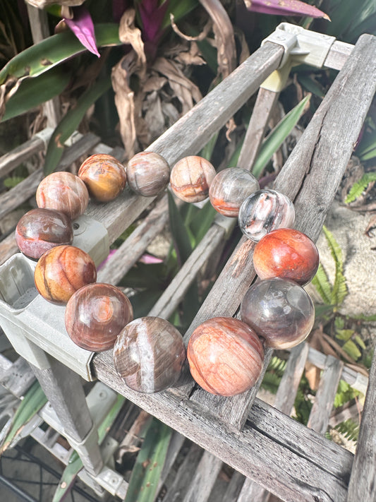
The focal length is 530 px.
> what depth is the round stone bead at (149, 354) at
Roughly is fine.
around 0.12m
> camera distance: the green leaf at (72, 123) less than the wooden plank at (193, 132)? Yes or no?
no
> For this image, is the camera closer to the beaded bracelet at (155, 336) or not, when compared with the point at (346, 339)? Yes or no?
yes
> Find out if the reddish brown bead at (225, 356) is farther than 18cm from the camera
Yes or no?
no
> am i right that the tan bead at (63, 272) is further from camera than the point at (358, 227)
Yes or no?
no
